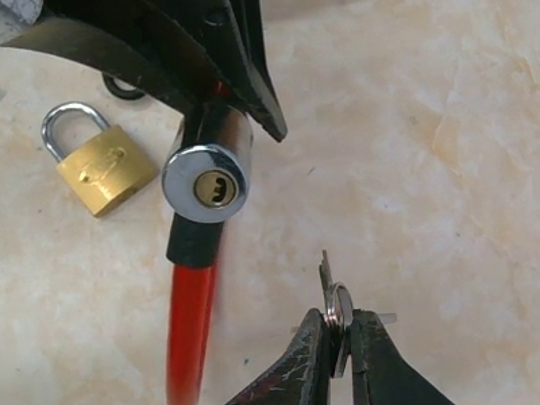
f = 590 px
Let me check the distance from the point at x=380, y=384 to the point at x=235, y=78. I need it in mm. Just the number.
145
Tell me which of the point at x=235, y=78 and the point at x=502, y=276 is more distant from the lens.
point at x=502, y=276
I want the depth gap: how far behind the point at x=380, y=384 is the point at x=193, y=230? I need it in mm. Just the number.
106
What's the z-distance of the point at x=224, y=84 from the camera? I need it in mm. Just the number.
219
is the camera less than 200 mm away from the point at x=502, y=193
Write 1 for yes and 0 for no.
0
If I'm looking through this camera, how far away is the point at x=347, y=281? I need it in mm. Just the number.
386
